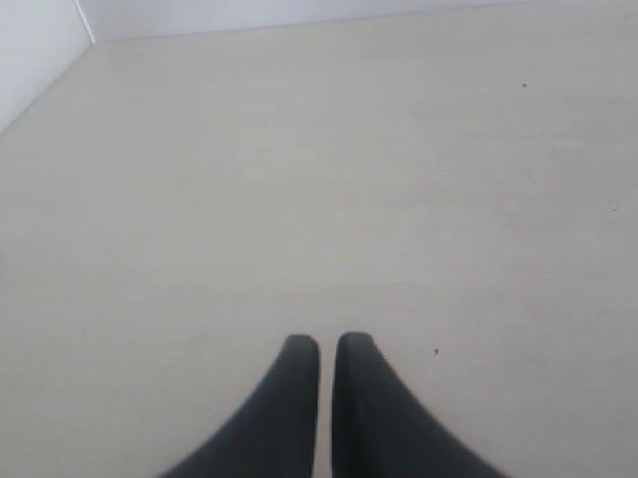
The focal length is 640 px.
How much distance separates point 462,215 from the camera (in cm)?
37.5

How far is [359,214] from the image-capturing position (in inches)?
15.63

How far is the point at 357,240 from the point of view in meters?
0.379

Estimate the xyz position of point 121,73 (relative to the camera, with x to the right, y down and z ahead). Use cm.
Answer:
(-20.5, -17.2, 66.8)

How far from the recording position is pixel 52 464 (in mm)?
302

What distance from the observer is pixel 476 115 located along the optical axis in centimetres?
45.8

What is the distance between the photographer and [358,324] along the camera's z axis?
1.076 ft

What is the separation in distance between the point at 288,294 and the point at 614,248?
6.85 inches

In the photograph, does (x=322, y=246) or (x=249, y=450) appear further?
(x=322, y=246)

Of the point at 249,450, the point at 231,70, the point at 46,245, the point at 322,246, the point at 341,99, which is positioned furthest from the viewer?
the point at 231,70

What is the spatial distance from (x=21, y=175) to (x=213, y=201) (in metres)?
0.196

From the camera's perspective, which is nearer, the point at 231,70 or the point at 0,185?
the point at 0,185

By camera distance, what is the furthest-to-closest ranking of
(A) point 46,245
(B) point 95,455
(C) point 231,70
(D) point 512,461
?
(C) point 231,70 > (A) point 46,245 > (B) point 95,455 > (D) point 512,461

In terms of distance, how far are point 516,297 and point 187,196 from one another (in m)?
0.245

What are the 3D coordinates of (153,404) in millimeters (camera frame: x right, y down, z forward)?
(-81, 81, 316)

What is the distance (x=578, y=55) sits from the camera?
1.627 ft

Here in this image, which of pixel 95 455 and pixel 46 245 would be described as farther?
pixel 46 245

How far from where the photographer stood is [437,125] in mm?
460

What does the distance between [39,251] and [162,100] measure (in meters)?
0.210

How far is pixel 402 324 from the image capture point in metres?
0.321

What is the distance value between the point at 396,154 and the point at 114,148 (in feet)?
0.803

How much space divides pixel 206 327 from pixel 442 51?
0.338 m

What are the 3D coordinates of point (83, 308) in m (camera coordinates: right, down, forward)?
(-0.140, 0.042, 0.384)
